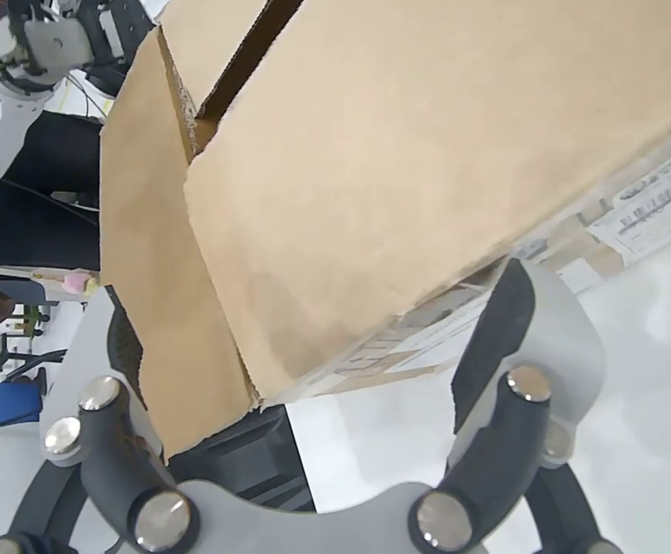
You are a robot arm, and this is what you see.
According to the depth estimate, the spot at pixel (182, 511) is six centimetres from the camera.
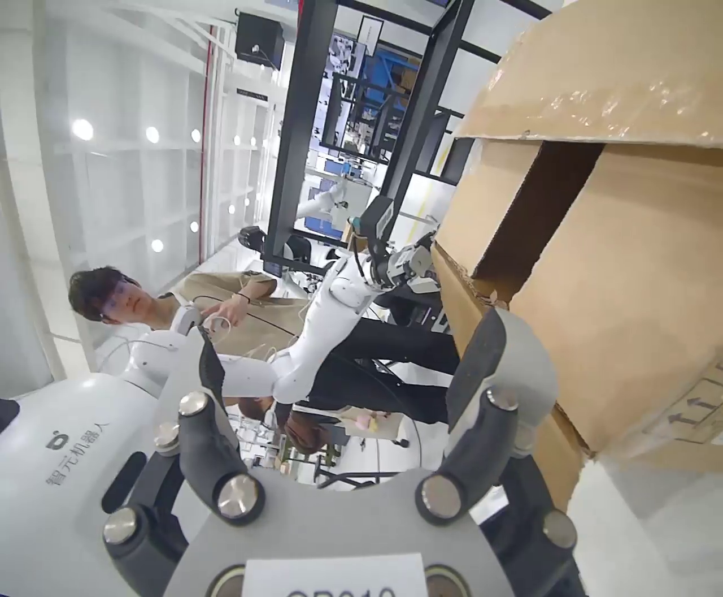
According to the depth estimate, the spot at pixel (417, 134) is sixty-nine centimetres from the camera.
